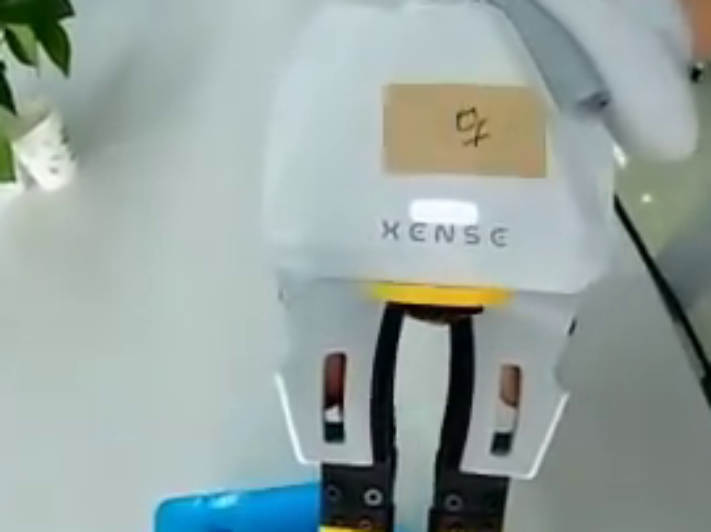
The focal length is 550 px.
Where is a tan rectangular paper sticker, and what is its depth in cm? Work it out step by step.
Position in the image: (442, 129)
Edges: (384, 131), (544, 131)
Size in pixels = 544 - 384 = 160 px
True size ≈ 2.5 cm
Depth = focal length * true size / size in pixels = 550 * 2.5 / 160 = 8.6 cm
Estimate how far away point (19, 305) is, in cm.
40.5
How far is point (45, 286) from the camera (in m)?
0.41
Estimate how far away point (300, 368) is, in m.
0.16
